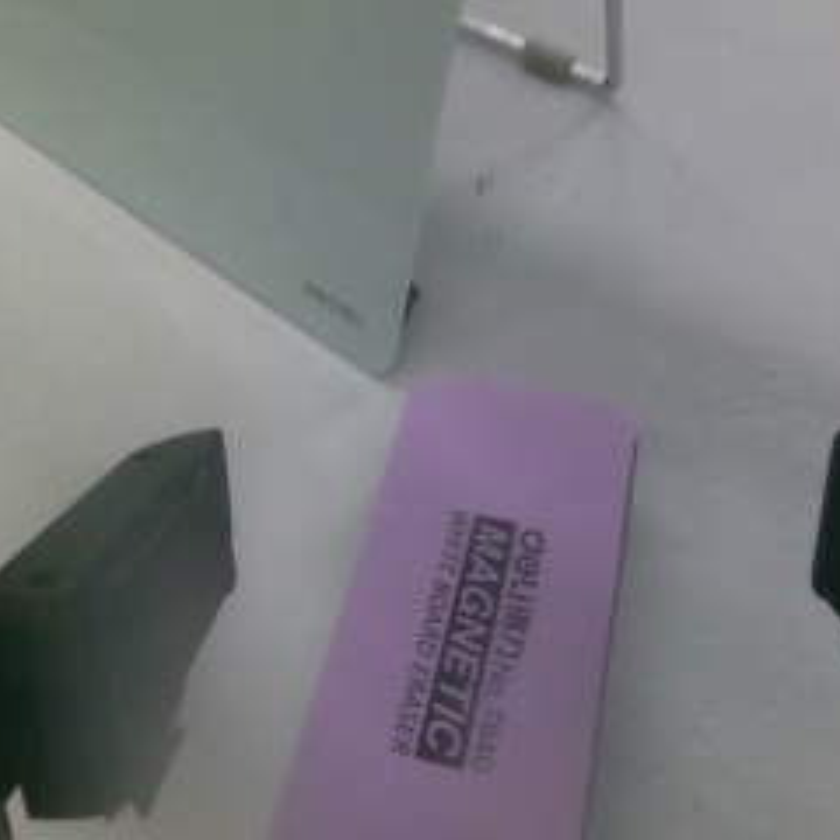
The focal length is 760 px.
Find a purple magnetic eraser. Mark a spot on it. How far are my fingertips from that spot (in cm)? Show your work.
Where the fingertips would meet: pixel (514, 463), depth ≈ 11.2 cm
Purple magnetic eraser: pixel (453, 726), depth ≈ 13.2 cm
Forward = object depth - fingertip depth = 13.2 - 11.2 = 2.0 cm
Right of the fingertips ≈ -0.9 cm
Down from the fingertips ≈ 4.7 cm
Straight-line distance = sqrt(forward^2 + right^2 + down^2) = sqrt(2.0^2 + (-0.9)^2 + 4.7^2) = 5.2 cm
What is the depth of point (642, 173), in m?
0.242
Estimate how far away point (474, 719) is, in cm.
13.2
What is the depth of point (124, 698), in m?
0.071
